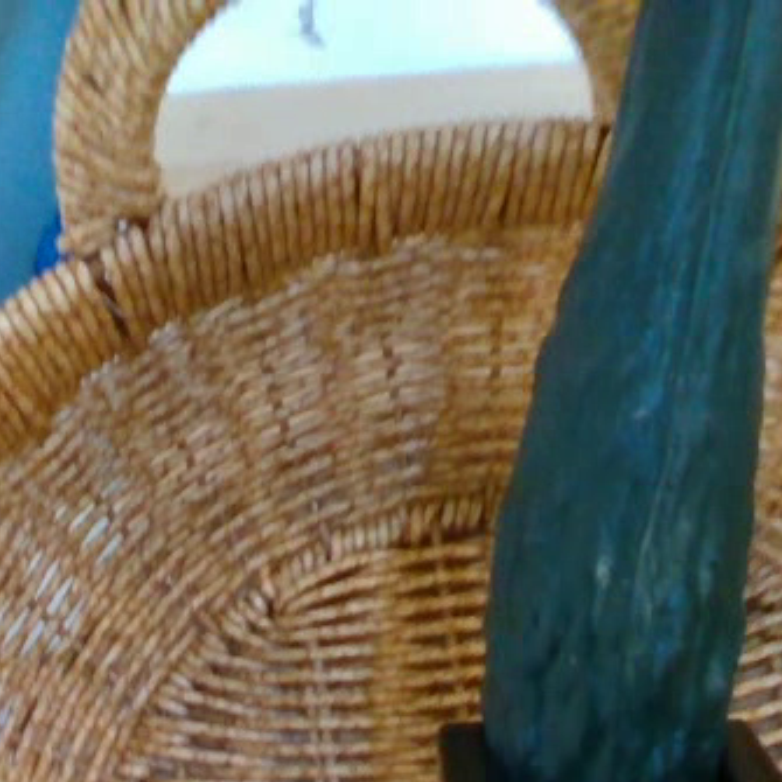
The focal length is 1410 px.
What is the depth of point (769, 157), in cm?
15.5
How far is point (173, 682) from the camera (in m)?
0.287
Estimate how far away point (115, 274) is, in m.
0.244
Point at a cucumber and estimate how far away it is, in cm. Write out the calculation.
Location: (640, 587)
Endpoints: (509, 492), (753, 513)
Apparent span = √((753 − 509)² + (513 − 492)²) = 245 px
Physical span ≈ 2.8 cm
Depth = focal length × physical span ÷ apparent span = 1410 × 2.8 ÷ 245 = 16.1 cm
